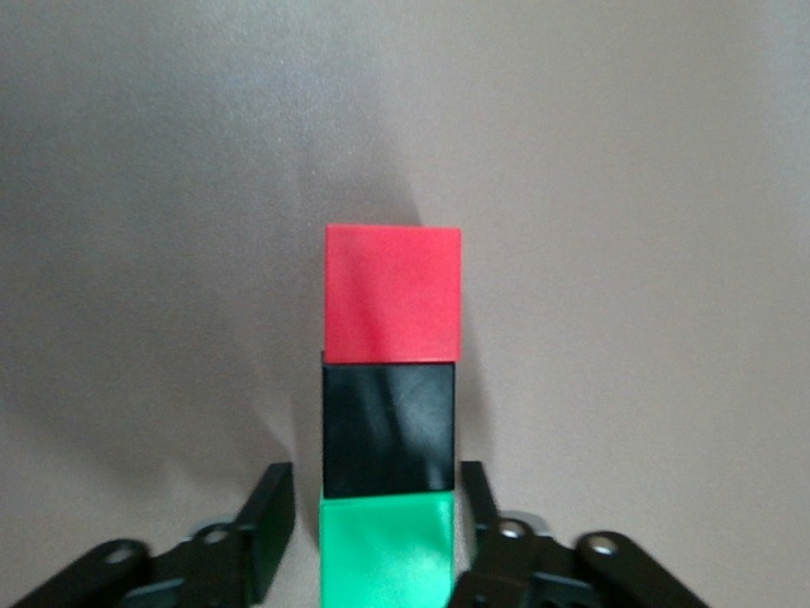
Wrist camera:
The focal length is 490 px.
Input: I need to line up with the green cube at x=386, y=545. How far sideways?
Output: 0.5 cm to the right
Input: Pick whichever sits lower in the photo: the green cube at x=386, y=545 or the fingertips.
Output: the green cube at x=386, y=545
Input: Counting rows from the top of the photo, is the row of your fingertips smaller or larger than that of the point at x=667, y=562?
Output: smaller
